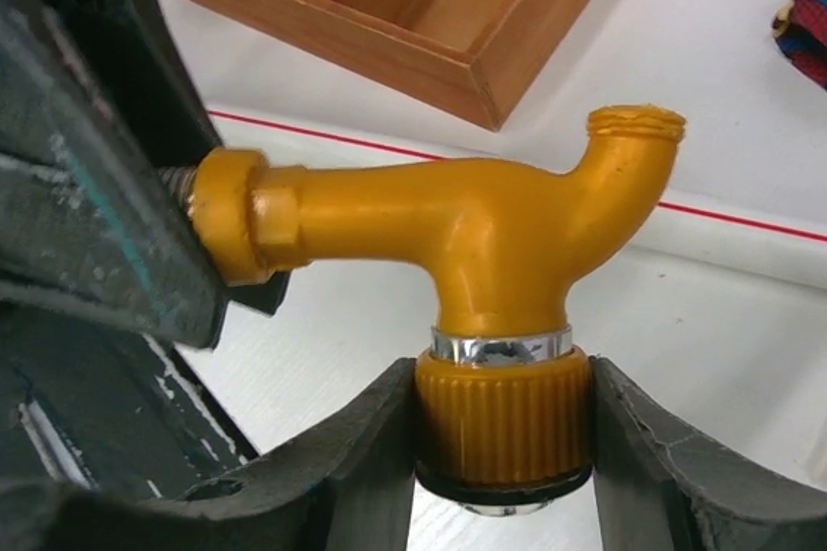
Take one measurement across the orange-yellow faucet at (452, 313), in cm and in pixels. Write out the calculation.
Actual span: about 6.4 cm
Edges: (436, 162), (473, 504)
Span in the image = sqrt((473 - 436)^2 + (504 - 162)^2) = 344 px
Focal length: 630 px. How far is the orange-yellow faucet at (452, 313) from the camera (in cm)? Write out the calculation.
Depth = focal length * actual span / span in the image = 630 * 6.4 / 344 = 11.7 cm
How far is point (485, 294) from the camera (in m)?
0.116
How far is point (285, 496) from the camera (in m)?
0.071
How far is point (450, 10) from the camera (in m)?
0.332
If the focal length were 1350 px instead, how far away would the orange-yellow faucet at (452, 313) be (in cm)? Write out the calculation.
Depth = focal length * actual span / span in the image = 1350 * 6.4 / 344 = 25.1 cm
